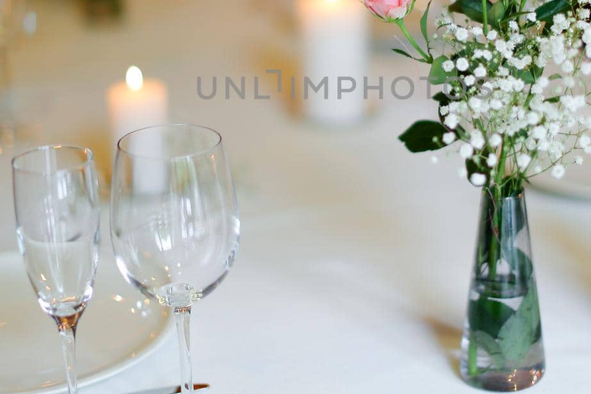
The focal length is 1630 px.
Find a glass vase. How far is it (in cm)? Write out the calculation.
Position in the image: (503, 301)
Opposite edges: (499, 190), (503, 389)
Size in pixels = sqrt((503 - 499)^2 + (389 - 190)^2) = 199 px
True size: about 12.4 cm
Distance from the camera = focal length * true size / size in pixels = 1630 * 12.4 / 199 = 101.6 cm
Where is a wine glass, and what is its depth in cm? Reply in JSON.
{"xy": [64, 289], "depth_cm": 96.4}
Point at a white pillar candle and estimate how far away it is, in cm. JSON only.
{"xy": [333, 51], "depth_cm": 148.8}
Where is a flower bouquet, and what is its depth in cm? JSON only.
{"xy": [520, 107], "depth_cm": 97.1}
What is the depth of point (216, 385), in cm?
103.6
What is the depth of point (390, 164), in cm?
135.7
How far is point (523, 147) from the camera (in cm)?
98.3
